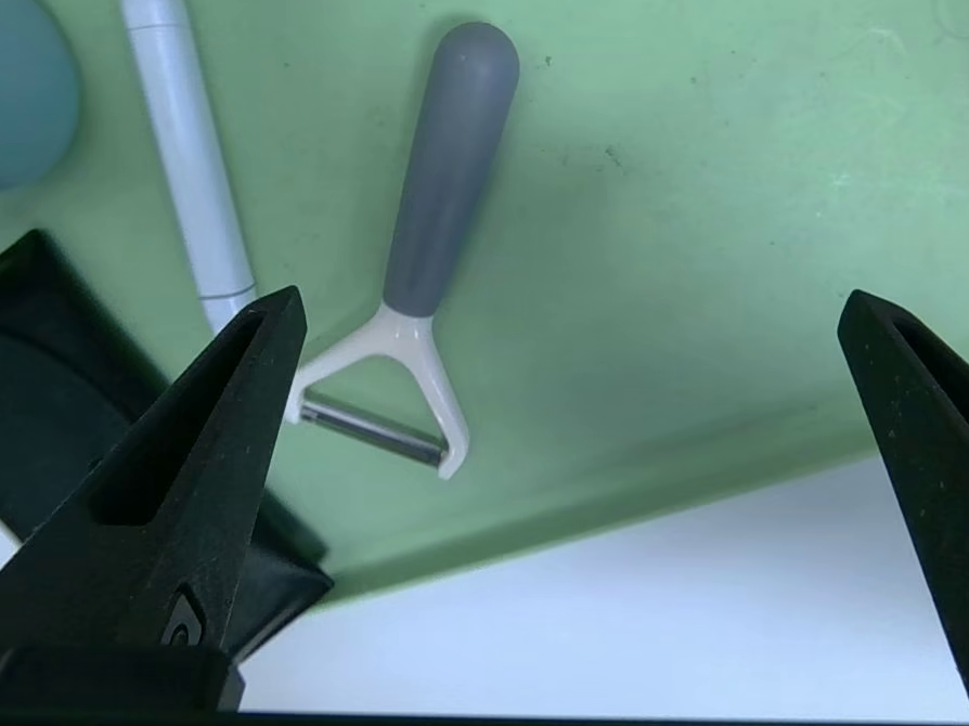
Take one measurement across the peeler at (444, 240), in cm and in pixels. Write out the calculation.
Physical span ≈ 13.9 cm
Edge pixels: (370, 442), (515, 50)
Span in the image = √((515 - 370)² + (442 - 50)²) = 418 px
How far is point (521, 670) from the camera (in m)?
0.28
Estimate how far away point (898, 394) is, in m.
0.11
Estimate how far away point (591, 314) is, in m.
0.23
